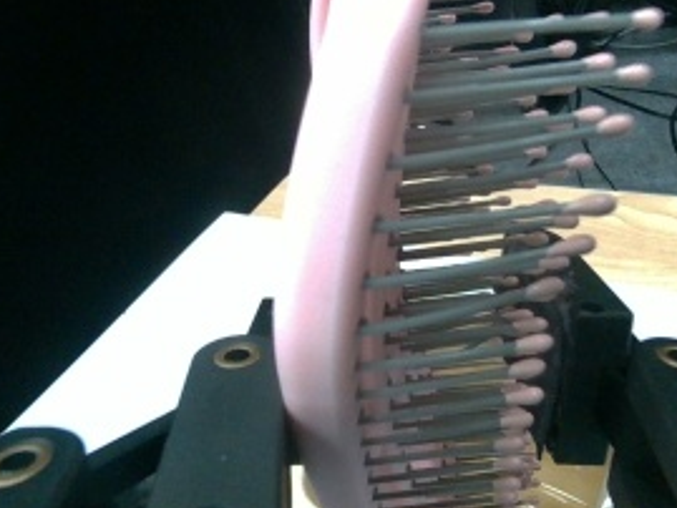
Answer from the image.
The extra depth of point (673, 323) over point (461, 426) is eighteen centimetres.
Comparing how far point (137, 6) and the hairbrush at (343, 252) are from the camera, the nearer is the hairbrush at (343, 252).
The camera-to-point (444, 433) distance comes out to eight centimetres.
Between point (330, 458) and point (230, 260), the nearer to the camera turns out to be point (330, 458).
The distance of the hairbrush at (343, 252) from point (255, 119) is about one hundred twenty-six centimetres.
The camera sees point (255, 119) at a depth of one hundred twenty-seven centimetres.
